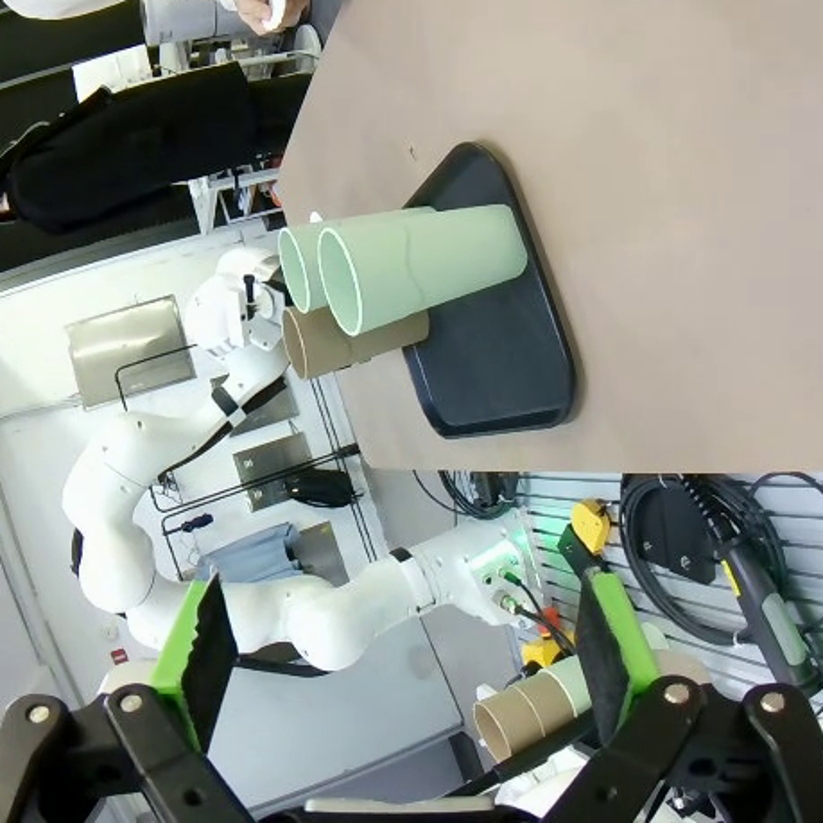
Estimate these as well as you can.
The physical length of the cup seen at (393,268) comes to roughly 169 mm.
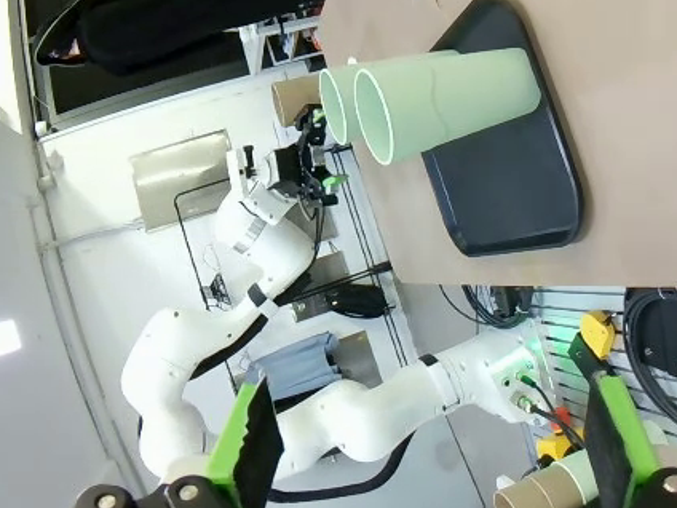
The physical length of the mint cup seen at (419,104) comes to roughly 167 mm.
